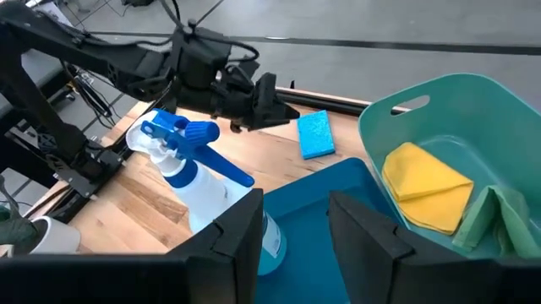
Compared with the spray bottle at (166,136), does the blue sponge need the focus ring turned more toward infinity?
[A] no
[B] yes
B
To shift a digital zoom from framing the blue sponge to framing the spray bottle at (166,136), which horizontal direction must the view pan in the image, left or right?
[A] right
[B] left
B
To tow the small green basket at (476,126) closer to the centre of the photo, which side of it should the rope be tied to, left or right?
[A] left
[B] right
A
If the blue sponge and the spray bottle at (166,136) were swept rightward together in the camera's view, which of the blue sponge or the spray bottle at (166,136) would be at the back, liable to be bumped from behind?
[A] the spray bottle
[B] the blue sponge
A
